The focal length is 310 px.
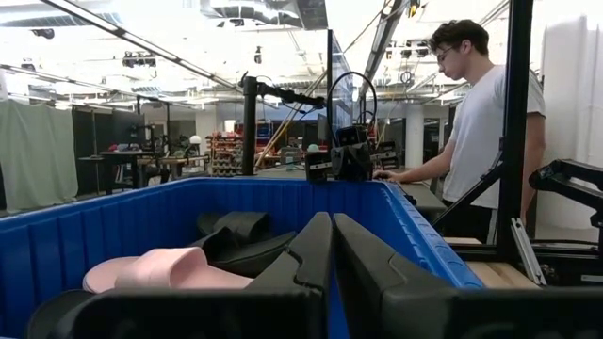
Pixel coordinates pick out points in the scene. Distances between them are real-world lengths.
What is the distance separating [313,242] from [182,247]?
0.603 m

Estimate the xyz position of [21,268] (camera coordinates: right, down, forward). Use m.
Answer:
(-0.301, 0.103, 0.322)

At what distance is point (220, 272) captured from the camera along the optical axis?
1.410 ft

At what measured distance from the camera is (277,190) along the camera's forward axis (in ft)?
2.226

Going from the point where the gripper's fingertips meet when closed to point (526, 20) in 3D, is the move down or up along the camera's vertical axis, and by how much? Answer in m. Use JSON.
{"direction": "up", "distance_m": 0.317}

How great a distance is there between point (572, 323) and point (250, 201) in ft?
2.227

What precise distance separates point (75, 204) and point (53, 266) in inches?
3.07

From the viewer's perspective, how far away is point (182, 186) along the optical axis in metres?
0.617

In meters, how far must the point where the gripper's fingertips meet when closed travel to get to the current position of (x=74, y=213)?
0.409

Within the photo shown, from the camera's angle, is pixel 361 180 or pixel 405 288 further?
pixel 361 180

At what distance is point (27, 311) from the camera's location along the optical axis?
32.8 centimetres

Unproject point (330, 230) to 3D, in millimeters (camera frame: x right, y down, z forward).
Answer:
(8, 17, 89)

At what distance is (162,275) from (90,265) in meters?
0.119

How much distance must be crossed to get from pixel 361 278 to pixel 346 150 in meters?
0.511

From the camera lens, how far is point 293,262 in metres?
0.069

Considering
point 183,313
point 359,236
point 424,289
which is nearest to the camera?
point 183,313

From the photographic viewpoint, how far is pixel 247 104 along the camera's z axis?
1.173 m

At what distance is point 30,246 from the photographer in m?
0.331

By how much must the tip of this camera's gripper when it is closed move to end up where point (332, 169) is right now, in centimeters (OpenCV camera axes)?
(4.8, -2.4, 53.1)

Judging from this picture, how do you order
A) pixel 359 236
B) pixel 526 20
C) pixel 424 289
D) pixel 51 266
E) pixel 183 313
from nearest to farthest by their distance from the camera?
1. pixel 183 313
2. pixel 424 289
3. pixel 359 236
4. pixel 51 266
5. pixel 526 20

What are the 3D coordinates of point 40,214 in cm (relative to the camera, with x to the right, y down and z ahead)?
(-30.0, 4.8, 34.3)

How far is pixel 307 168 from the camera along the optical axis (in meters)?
0.636

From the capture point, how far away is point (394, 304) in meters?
0.053

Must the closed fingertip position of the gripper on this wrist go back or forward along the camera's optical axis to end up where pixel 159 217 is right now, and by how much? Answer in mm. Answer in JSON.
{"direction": "forward", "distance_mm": 436}

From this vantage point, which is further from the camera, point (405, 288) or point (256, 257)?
point (256, 257)

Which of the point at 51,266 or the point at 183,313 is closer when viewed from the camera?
the point at 183,313
